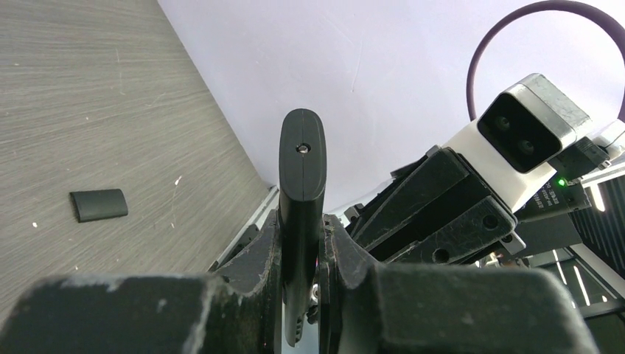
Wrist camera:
* **depth at the black remote control located at <302, 169>:** 4 inches
* **depth at the bay cover located at <98, 206>:** 16 inches
* **depth at the surface at <454, 255>:** 7 inches
* **depth at the surface at <394, 242>:** 8 inches
* **depth at the surface at <367, 123>:** 31 inches
* **depth at the surface at <592, 224>:** 145 inches
* **the surface at <189, 95> observed depth:** 28 inches
